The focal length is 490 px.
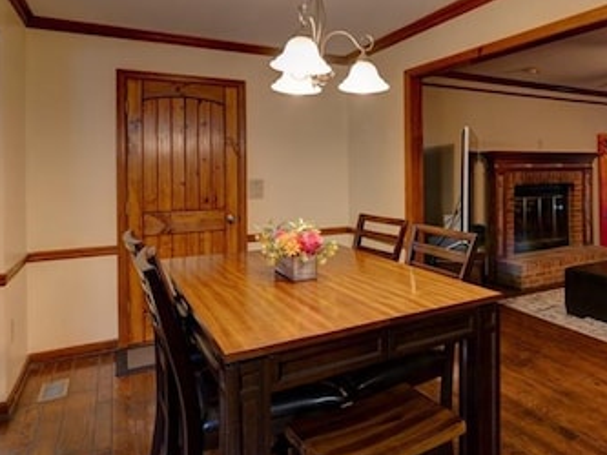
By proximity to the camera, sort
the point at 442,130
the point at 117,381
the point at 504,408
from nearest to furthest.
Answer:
1. the point at 504,408
2. the point at 117,381
3. the point at 442,130

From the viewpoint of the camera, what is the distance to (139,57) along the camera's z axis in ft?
12.7

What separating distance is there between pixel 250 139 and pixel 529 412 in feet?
9.47

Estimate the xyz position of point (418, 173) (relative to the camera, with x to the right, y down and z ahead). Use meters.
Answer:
(0.87, -0.41, 3.55)

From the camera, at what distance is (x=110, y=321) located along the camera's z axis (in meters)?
4.04

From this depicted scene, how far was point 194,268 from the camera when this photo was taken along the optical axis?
8.21 ft

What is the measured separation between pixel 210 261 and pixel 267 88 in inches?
80.0

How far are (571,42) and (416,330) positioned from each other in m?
3.25

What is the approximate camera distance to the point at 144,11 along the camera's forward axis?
3341 millimetres

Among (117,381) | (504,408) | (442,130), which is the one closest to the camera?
(504,408)

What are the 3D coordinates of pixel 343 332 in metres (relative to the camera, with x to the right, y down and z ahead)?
(0.13, 0.29, 1.44)

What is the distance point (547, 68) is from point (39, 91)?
441 centimetres

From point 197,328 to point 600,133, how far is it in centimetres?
637

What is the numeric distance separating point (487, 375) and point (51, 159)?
10.8ft

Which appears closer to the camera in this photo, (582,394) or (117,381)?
(582,394)

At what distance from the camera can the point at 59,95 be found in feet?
12.2

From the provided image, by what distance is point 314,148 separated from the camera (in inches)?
172

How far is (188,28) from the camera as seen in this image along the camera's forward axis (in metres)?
3.66

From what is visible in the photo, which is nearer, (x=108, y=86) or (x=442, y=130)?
(x=108, y=86)

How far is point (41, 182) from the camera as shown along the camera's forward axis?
3.77 m

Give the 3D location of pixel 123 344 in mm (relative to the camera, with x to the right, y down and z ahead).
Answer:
(-1253, 825, 4056)

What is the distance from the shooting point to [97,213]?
3911 millimetres

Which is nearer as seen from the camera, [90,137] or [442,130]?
[90,137]
